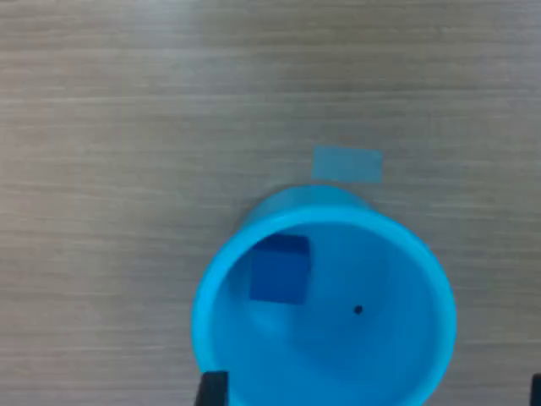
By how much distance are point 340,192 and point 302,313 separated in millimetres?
72

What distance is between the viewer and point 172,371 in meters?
0.286

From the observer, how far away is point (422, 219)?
0.853ft

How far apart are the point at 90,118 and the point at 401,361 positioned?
0.592ft

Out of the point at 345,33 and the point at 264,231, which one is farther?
the point at 345,33

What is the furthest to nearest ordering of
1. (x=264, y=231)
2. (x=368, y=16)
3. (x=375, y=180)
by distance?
(x=375, y=180) > (x=368, y=16) > (x=264, y=231)

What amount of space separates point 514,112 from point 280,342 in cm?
15.9

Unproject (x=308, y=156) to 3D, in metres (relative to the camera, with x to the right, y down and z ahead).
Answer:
(0.019, -0.024, 0.252)

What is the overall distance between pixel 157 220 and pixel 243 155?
5.6 cm

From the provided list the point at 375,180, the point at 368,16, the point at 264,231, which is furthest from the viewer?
the point at 375,180

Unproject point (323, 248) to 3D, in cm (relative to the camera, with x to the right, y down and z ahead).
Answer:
(2.7, 2.2, 26.1)

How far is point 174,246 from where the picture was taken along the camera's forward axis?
0.266 m

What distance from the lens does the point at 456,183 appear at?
0.255 m

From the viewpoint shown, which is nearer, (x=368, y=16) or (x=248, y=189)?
(x=368, y=16)

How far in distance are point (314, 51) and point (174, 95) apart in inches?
2.71

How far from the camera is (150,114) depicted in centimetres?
24.8

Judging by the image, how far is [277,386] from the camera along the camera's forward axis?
9.19 inches

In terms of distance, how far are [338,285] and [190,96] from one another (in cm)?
12.1

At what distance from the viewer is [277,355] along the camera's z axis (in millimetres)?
256

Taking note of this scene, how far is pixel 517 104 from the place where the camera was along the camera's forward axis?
244 mm

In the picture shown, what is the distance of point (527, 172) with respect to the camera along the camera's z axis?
25.3 cm

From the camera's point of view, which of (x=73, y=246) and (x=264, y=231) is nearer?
(x=264, y=231)

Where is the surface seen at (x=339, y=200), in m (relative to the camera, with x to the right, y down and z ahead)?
(0.029, -0.002, 0.212)
